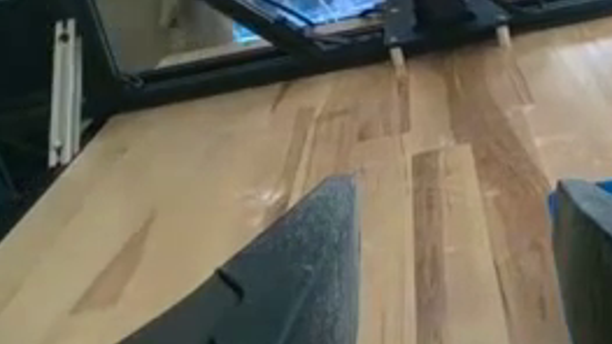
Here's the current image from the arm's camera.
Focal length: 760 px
> Between the surface at (x=401, y=80) and the surface at (x=266, y=212), what's the distance?
23.5 cm
> Depth-wise, how much farther is the surface at (x=287, y=22) than the surface at (x=413, y=263)?
34.8 cm
> Does the camera see the surface at (x=266, y=212) from a shorter distance than the surface at (x=531, y=203)? Yes or no?
no
> What's the range from the camera to the surface at (x=75, y=152)?
75.5 cm
> Which of the surface at (x=401, y=80) and the surface at (x=124, y=115) is the camera farther from?
the surface at (x=124, y=115)
> Say how far the surface at (x=413, y=263) is from the surface at (x=287, y=22).
41.4 cm
